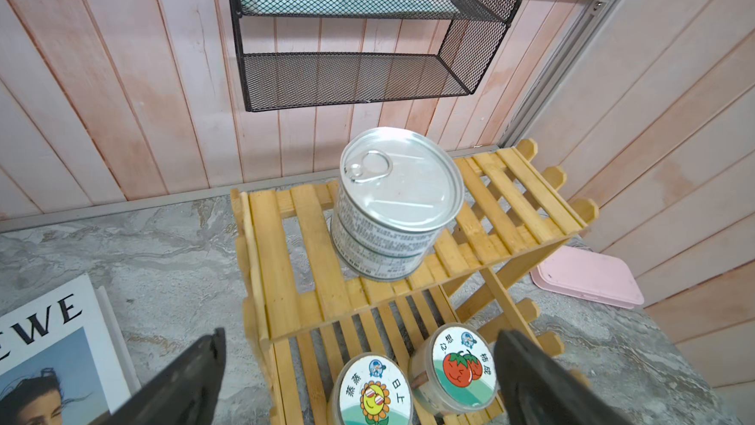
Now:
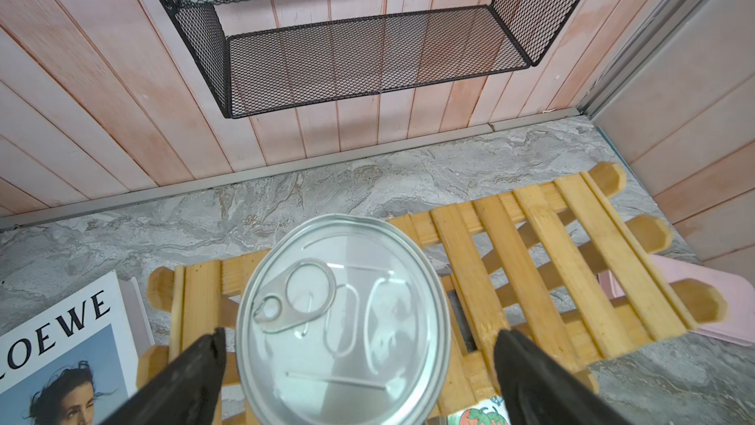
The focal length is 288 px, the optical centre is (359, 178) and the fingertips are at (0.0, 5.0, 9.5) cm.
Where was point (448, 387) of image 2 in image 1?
[451, 260]
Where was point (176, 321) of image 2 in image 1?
[248, 228]
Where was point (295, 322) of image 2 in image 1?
[373, 173]
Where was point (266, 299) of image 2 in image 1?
[352, 166]
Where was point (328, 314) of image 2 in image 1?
[391, 172]
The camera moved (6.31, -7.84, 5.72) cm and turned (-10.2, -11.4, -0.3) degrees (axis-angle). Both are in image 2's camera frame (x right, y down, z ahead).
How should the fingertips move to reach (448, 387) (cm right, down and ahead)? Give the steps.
In image 1: (451, 260)
Lens distortion: small
With the camera's turn undone = (451, 260) rotated by (10.2, 11.4, 0.3) degrees = (514, 212)
Parallax in y = 212 - 387 = -175 px
Pixels from centre = 212 - 178 = 34 px
Depth = (focal length * move down - pixels from centre * move ahead) / parallax = (288 * (-7.84) - 34 * 5.72) / (-175) = (-2257.92 - 194.48) / (-175) = -2452.4 / (-175) = 14.0 cm
Right of the camera ≈ 4.3 cm
Down from the camera ≈ 9.5 cm
Offset = (right, down, depth) - fingertips = (4.3, 9.5, 14.0) - (0.0, 5.0, 9.5) = (4.3, 4.5, 4.5) cm
Is that point where the fingertips would close? no
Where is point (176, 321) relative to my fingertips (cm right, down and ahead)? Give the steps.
In image 1: (248, 228)
Lens distortion: small
With the camera's turn undone = (248, 228) rotated by (10.2, 11.4, 0.3) degrees = (311, 174)
Parallax in y = 174 - 321 = -147 px
Pixels from centre = 174 - 178 = -4 px
Depth = (focal length * move down - pixels from centre * move ahead) / parallax = (288 * (-7.84) - (-4) * 5.72) / (-147) = (-2257.92 - (-22.88)) / (-147) = -2235.04 / (-147) = 15.2 cm
Right of the camera ≈ -9.7 cm
Down from the camera ≈ 7.1 cm
Offset = (right, down, depth) - fingertips = (-9.7, 7.1, 15.2) - (0.0, 5.0, 9.5) = (-9.7, 2.1, 5.7) cm
Is that point where the fingertips would close? no
